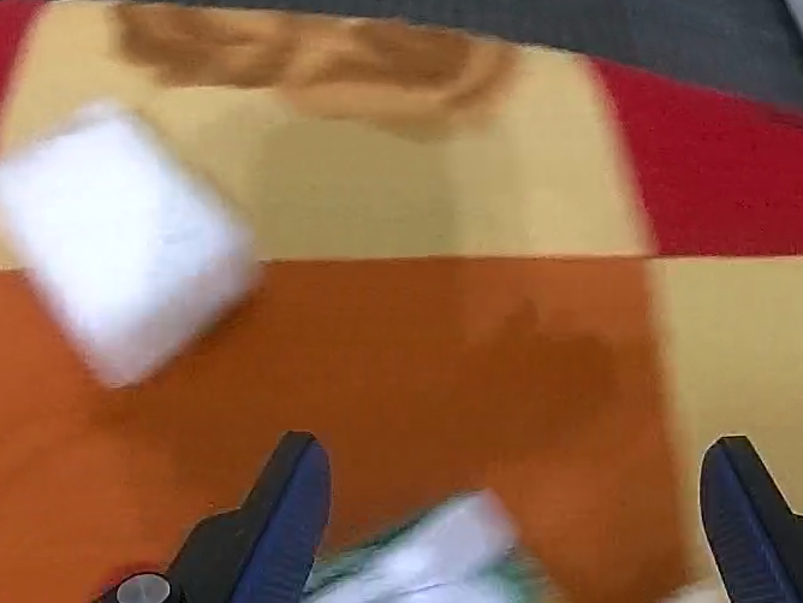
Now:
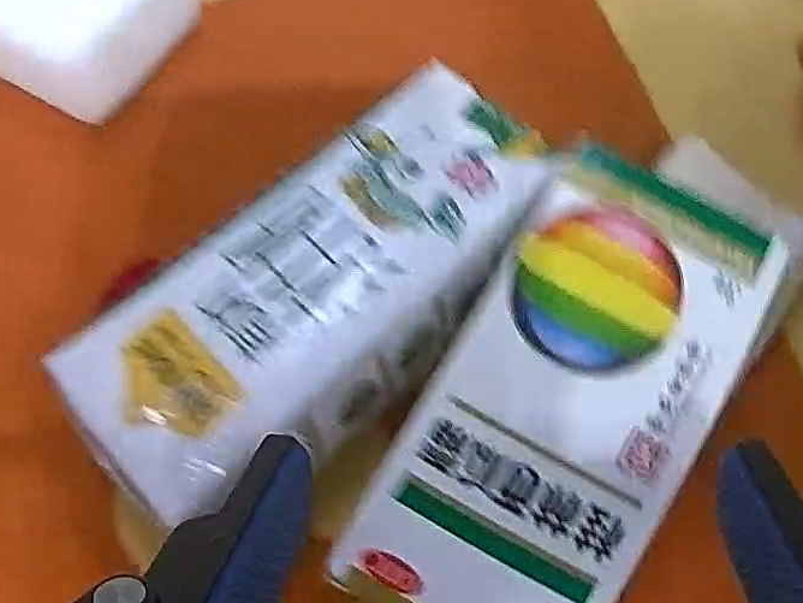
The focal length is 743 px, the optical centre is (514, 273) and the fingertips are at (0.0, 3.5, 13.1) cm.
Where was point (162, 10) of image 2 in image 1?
[201, 287]
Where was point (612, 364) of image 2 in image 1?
out of view
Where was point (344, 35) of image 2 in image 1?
[404, 346]
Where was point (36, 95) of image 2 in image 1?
[66, 326]
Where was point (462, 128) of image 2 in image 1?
[482, 585]
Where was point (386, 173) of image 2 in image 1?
out of view
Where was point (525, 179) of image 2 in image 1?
out of view
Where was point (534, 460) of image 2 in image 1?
out of view
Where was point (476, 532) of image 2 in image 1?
out of view
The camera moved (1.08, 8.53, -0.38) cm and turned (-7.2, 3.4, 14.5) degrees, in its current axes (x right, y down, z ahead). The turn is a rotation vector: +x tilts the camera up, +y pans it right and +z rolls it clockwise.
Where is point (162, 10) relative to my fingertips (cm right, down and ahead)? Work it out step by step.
Same point in image 1: (201, 287)
Lens distortion: too large to triangulate
Depth ≈ 20.6 cm
Right of the camera ≈ -11.1 cm
Down from the camera ≈ -8.3 cm
From the fingertips = (right, down, depth) - fingertips = (-11.1, -8.3, 20.6) - (0.0, 3.5, 13.1) = (-11.1, -11.8, 7.5) cm
Is that point where the fingertips would close? no
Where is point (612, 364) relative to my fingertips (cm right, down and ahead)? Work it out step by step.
Same point in image 1: out of view, so can't triangulate
Depth ≈ 14.1 cm
Right of the camera = (x - centre x) * depth / focal length = (612 - 514) * 14.1 / 743 = 1.9 cm
Down from the camera = (y - centre y) * depth / focal length = (364 - 273) * 14.1 / 743 = 1.7 cm
From the fingertips = (right, down, depth) - fingertips = (1.9, 1.7, 14.1) - (0.0, 3.5, 13.1) = (1.9, -1.8, 1.0) cm
Is that point where the fingertips would close? maybe
